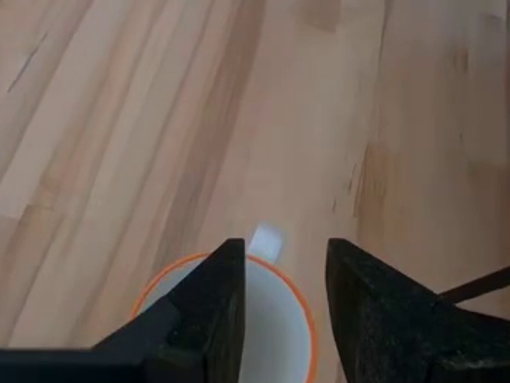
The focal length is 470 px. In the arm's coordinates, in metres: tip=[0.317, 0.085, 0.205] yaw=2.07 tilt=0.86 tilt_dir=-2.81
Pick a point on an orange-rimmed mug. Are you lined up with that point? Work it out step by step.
Orange-rimmed mug: at (270, 340)
Where the gripper would land if it went straight down: (204, 373)
Offset right in the picture ≈ 0.021 m
Offset up in the picture ≈ 0.005 m
Picture right, in the arm's axes = (cos(yaw), sin(yaw)) = (cos(2.07), sin(2.07)) = (-0.479, 0.878)
Picture up, in the arm's axes = (-sin(yaw), cos(yaw)) = (-0.878, -0.479)
Move = offset right × picture right + offset up × picture up = 0.021 × (-0.479, 0.878) + 0.005 × (-0.878, -0.479) = (-0.014, 0.016) m
Target = tip + move = (0.317, 0.085) + (-0.014, 0.016) = (0.303, 0.101) m
Length of the move = √((-0.014)² + 0.016²) = 0.021 m
Lined up (within 0.02 m)? 0.021 ≥ 0.02, so no
